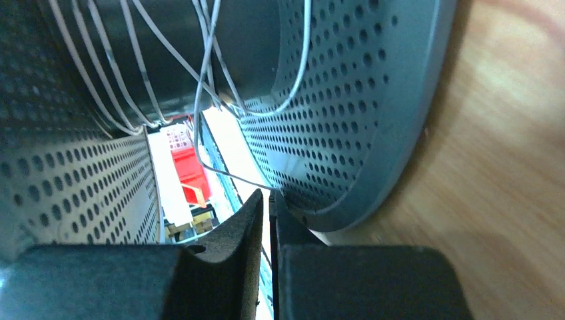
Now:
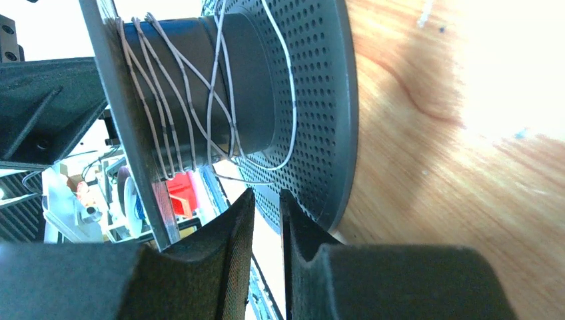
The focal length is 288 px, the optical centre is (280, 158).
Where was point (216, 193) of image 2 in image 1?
[227, 186]
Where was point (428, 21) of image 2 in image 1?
out of view
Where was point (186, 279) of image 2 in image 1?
on the gripper
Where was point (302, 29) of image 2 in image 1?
out of view
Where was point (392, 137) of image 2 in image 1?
[517, 150]
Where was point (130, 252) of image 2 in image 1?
on the gripper
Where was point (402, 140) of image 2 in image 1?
[544, 157]
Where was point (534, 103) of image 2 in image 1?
out of view
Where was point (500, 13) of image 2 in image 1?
out of view
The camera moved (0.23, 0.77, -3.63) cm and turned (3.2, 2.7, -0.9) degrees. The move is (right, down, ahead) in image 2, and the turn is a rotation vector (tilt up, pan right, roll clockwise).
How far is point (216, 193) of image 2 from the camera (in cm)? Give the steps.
Same point in image 1: (227, 186)
Lens distortion: small
With the camera's turn undone = (227, 186) rotated by (-3.2, -2.7, 0.9) degrees = (212, 202)
Disparity in y = 202 - 193 = 9 px, too small to triangulate
Estimated depth ~ 45.1 cm
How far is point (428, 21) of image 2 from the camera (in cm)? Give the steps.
Same point in image 1: out of view, so can't triangulate
Estimated depth ~ 6.3 cm
